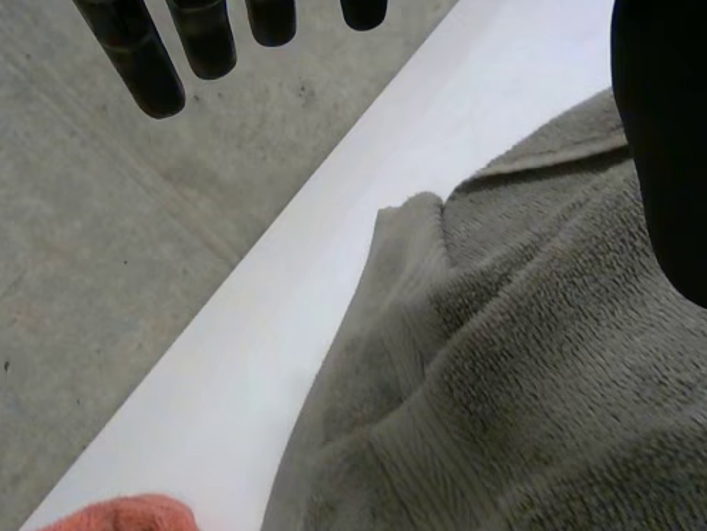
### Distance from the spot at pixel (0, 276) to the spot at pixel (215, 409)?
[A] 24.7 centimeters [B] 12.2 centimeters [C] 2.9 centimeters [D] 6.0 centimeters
[A]

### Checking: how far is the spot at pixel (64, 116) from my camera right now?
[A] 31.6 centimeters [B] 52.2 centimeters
[B]

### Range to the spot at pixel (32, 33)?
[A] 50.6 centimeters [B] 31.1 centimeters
[A]

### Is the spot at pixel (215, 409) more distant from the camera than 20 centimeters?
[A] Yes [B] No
[A]

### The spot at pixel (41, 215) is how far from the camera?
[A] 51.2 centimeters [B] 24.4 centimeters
[A]

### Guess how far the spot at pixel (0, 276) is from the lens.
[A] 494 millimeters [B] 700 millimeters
[A]

